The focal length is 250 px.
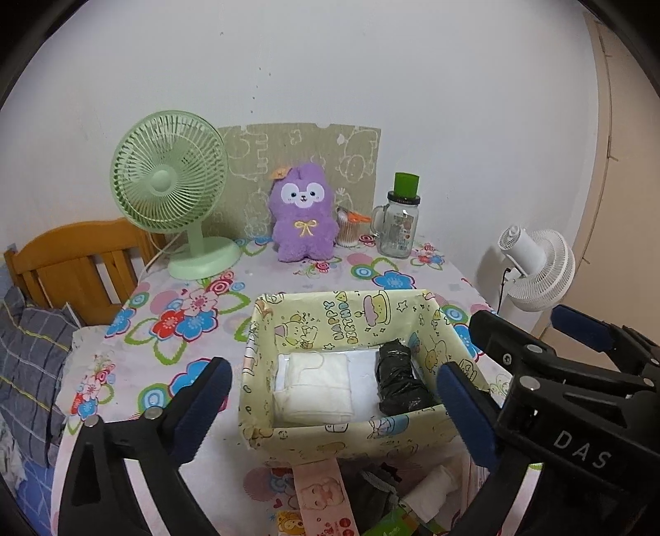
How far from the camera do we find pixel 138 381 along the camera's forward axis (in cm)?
24.7

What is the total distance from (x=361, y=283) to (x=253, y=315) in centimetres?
26.9

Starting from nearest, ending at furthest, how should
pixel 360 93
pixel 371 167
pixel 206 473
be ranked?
1. pixel 206 473
2. pixel 360 93
3. pixel 371 167

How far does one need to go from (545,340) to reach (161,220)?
5.263 feet

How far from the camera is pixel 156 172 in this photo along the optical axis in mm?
283

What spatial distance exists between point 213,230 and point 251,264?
0.184 meters

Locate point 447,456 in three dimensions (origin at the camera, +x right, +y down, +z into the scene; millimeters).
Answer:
(120, 176, 203)

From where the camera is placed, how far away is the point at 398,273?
0.498m

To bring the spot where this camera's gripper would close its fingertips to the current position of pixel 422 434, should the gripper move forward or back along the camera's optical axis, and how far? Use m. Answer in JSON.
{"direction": "forward", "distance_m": 0.039}

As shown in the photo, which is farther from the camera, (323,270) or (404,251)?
(404,251)

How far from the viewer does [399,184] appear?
0.477 metres

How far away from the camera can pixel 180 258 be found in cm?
47.6

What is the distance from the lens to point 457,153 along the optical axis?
56.7cm

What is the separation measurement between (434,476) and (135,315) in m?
0.494

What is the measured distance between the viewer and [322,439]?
0.142 metres

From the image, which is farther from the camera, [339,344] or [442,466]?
[339,344]

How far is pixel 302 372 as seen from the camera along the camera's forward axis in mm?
253

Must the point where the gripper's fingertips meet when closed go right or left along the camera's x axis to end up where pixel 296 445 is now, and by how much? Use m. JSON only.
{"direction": "left", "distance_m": 0.024}

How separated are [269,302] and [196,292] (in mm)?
244

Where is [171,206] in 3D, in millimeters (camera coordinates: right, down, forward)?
(-255, -130, 329)

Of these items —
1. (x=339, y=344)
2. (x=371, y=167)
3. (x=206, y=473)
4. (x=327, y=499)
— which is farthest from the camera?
(x=371, y=167)

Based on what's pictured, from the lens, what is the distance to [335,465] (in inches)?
6.76

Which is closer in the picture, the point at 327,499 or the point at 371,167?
the point at 327,499

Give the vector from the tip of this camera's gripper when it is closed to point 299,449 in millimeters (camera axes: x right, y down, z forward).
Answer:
(-23, 78, 20)

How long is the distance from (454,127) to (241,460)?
0.800 meters

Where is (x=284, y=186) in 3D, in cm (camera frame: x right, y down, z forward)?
(-10.0, -21.2, 49.6)

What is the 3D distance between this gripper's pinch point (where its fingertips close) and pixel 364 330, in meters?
0.167
